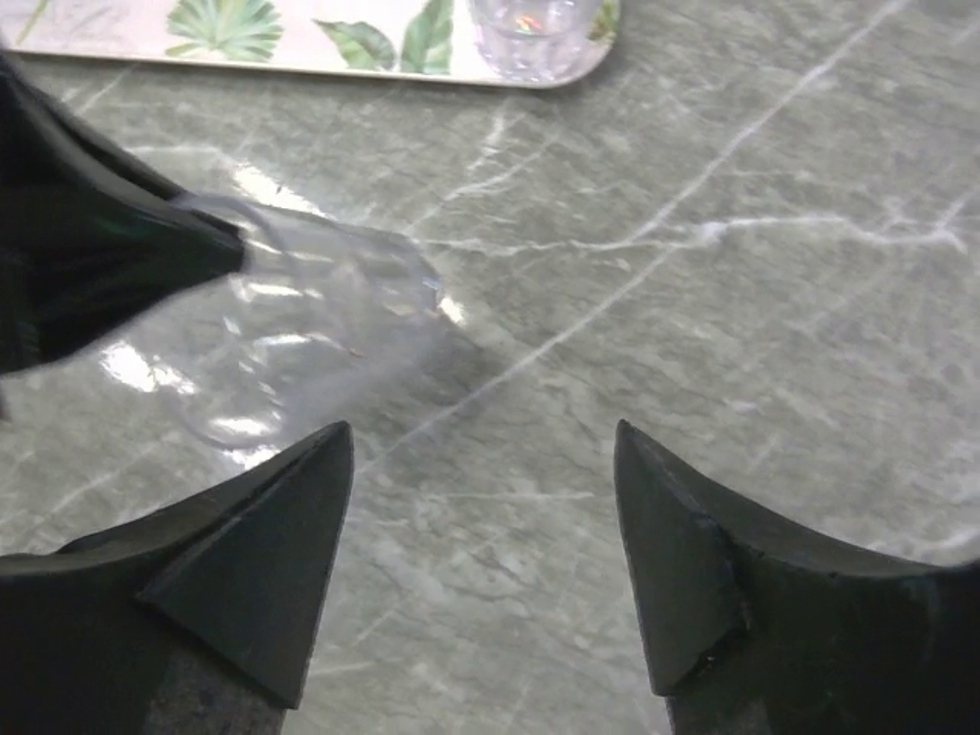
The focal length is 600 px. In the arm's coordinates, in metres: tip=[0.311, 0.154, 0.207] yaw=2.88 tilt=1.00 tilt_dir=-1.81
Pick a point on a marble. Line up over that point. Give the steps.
Marble: at (709, 244)
Where the gripper would land: (505, 438)
Error right in the picture ≈ 0.121 m
Error up in the picture ≈ 0.114 m
Picture right, in the arm's axes = (cos(yaw), sin(yaw)) = (cos(2.88), sin(2.88)) = (-0.966, 0.259)
Picture up, in the arm's axes = (-sin(yaw), cos(yaw)) = (-0.259, -0.966)
Move = error right · picture right + error up · picture up = 0.121 · (-0.966, 0.259) + 0.114 · (-0.259, -0.966) = (-0.146, -0.079) m
Target = tip + move = (0.311, 0.154) + (-0.146, -0.079) = (0.165, 0.075) m
Distance to move = √((-0.146)² + (-0.079)²) = 0.166 m
Already lined up (within 0.02 m)? 0.166 ≥ 0.02, so no
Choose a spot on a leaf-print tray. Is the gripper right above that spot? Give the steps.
Leaf-print tray: at (395, 39)
Where the gripper would land: (505, 438)
Error right in the picture ≈ -0.066 m
Error up in the picture ≈ 0.240 m
Picture right, in the arm's axes = (cos(yaw), sin(yaw)) = (cos(2.88), sin(2.88)) = (-0.966, 0.259)
Picture up, in the arm's axes = (-sin(yaw), cos(yaw)) = (-0.259, -0.966)
Move = error right · picture right + error up · picture up = -0.066 · (-0.966, 0.259) + 0.240 · (-0.259, -0.966) = (0.002, -0.249) m
Target = tip + move = (0.311, 0.154) + (0.002, -0.249) = (0.313, -0.095) m
Distance to move = √(0.002² + (-0.249)²) = 0.249 m
Lined up (within 0.02 m)? 0.249 ≥ 0.02, so no
